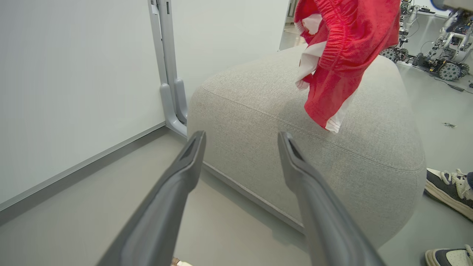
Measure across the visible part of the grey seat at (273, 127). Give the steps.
Actual size ≈ 51.7 cm
Edges: (189, 108), (425, 162)
Size in pixels = √((425 − 189)² + (162 − 108)²) = 242 px
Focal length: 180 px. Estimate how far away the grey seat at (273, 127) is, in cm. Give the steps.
Distance from the camera = focal length × actual size / size in pixels = 180 × 51.7 / 242 = 38.5 cm
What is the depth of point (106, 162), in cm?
63.7
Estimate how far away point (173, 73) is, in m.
0.694
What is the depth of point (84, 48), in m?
0.437
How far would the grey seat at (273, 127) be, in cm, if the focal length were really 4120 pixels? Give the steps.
Distance from the camera = focal length × actual size / size in pixels = 4120 × 51.7 / 242 = 880.2 cm
